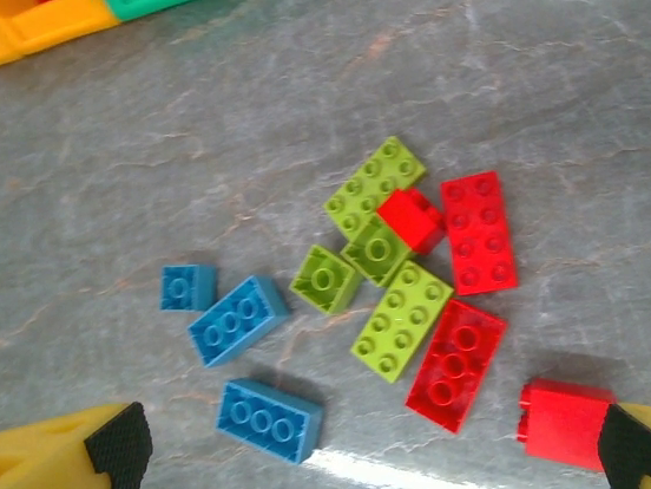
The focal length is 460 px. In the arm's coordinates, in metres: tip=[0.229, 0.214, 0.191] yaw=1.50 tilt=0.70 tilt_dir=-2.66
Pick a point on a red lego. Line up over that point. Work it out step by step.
Red lego: at (465, 343)
Spot straight below the gripper: (496, 354)
Offset right in the picture ≈ -0.016 m
Offset up in the picture ≈ 0.005 m
Picture right, in the arm's axes = (cos(yaw), sin(yaw)) = (cos(1.50), sin(1.50)) = (0.071, 0.997)
Picture up, in the arm's axes = (-sin(yaw), cos(yaw)) = (-0.997, 0.071)
Move = offset right · picture right + offset up · picture up = -0.016 · (0.071, 0.997) + 0.005 · (-0.997, 0.071) = (-0.006, -0.016) m
Target = tip + move = (0.229, 0.214) + (-0.006, -0.016) = (0.223, 0.198) m
Length of the move = √((-0.006)² + (-0.016)²) = 0.017 m
Lined up before the move (within 0.02 m)? 0.017 < 0.02, so yes
